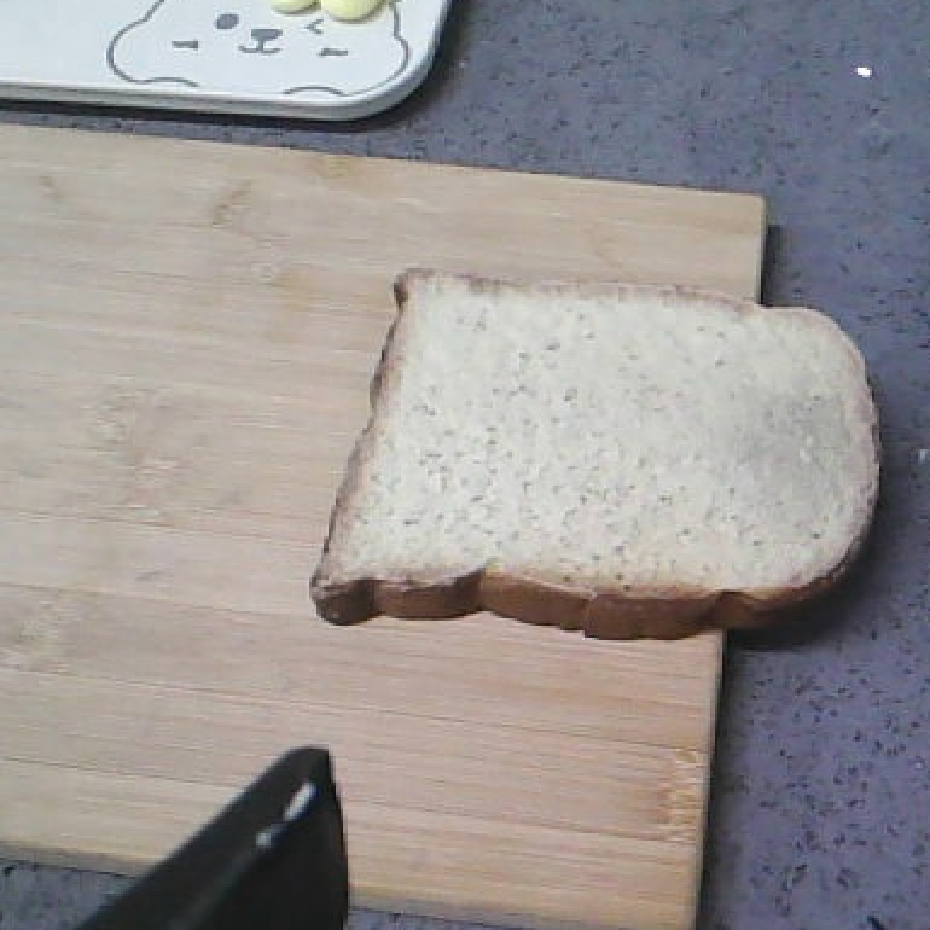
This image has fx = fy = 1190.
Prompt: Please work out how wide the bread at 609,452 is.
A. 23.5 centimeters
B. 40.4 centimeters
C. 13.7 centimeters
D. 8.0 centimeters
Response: C. 13.7 centimeters

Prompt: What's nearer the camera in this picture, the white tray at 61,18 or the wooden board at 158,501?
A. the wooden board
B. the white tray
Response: A. the wooden board

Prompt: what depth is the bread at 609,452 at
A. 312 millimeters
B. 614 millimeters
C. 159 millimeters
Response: A. 312 millimeters

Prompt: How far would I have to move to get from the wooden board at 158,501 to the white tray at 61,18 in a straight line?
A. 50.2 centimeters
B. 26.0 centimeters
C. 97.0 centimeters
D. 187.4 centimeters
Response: B. 26.0 centimeters

